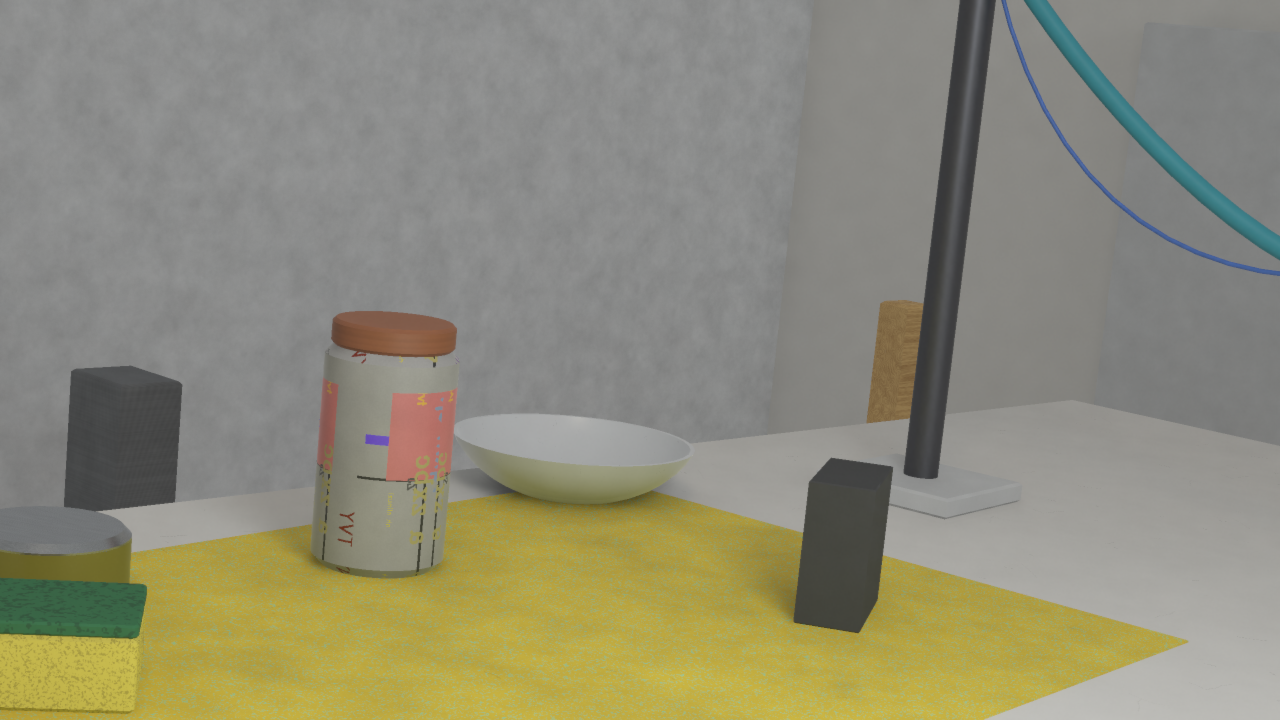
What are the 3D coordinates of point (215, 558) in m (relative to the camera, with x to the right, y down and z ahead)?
(-0.239, 0.112, 1.148)

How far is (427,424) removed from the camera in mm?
1130

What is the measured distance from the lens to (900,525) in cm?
140.1

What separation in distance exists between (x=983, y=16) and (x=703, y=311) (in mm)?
3149

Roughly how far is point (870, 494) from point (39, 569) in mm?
436

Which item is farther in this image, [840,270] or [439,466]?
[840,270]

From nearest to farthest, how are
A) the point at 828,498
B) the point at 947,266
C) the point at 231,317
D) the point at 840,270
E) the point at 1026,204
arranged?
the point at 828,498 < the point at 947,266 < the point at 231,317 < the point at 1026,204 < the point at 840,270

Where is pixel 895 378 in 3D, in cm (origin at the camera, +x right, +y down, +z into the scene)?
(32.7, 2.4, 261.1)

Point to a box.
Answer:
(843,544)

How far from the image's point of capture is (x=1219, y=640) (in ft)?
3.89

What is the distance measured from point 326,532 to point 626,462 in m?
0.35

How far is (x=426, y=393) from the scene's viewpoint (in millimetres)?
1126

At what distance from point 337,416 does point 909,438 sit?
1.698 feet

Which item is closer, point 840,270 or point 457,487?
point 457,487

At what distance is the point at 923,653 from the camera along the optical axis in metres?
1.10

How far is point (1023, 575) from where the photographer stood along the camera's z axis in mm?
1295

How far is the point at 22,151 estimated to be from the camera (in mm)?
3417

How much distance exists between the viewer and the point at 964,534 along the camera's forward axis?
1.39 meters
